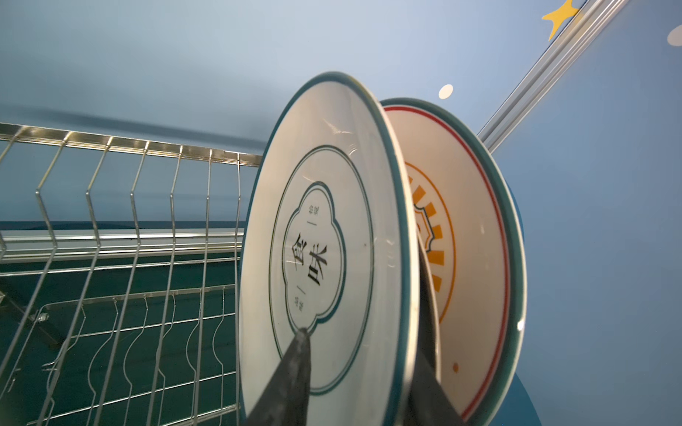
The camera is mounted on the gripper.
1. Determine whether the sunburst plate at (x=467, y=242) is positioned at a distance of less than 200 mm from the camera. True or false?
True.
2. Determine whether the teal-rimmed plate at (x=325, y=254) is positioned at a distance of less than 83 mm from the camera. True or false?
False.
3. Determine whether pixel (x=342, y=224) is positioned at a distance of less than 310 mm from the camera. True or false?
True.
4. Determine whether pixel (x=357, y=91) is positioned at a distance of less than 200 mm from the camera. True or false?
True.
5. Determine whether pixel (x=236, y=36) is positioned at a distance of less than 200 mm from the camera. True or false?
False.
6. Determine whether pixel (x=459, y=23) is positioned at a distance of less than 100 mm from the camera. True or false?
False.
